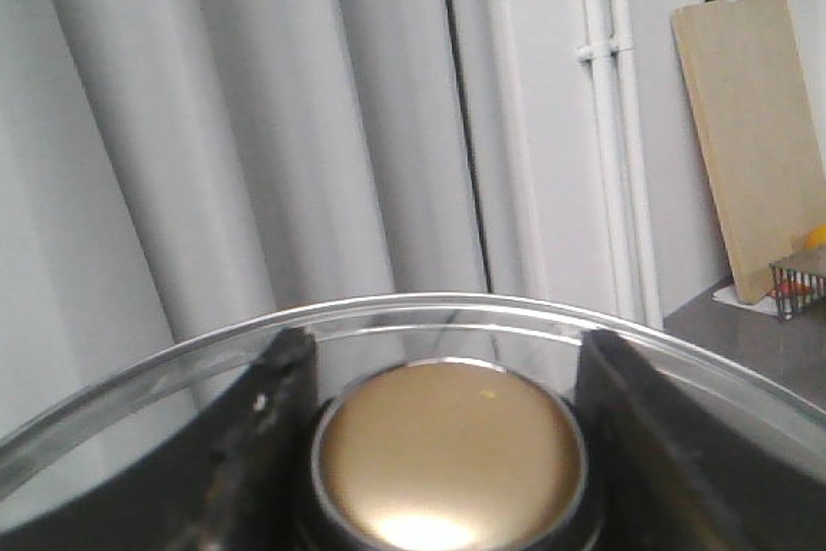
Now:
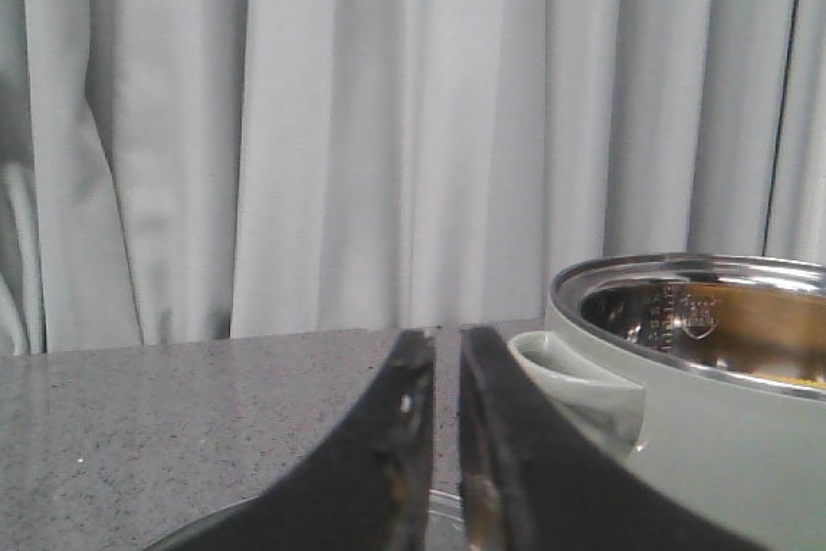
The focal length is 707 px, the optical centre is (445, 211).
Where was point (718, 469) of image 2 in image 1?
out of view
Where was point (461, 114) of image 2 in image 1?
[21, 372]
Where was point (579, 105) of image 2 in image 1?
[218, 282]
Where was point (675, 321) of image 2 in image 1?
out of view
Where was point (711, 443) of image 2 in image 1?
out of view
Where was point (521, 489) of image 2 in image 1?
on the gripper
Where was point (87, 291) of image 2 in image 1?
out of view
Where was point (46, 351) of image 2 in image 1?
out of view
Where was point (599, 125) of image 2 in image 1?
[254, 300]
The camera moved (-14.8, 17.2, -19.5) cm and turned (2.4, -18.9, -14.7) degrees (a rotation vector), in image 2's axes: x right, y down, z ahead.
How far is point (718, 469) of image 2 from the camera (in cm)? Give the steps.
Match in image 1: out of view, so can't triangulate
Estimated depth: about 28.9 cm
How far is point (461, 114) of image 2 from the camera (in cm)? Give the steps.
Match in image 1: (21, 372)
Lens distortion: small
Corrected for the turn = (21, 372) rotated by (-2.4, 18.9, 14.7) degrees = (264, 308)
Disparity in x = 264 - 461 = -197 px
Pixels from centre = 264 - 445 = -181 px
Depth = (focal length * move right - pixels from centre * move ahead) / disparity = (707 * (-14.8) - (-181) * (-19.5)) / (-197) = (-10463.6 - 3529.5) / (-197) = -13993.1 / (-197) = 71.0 cm
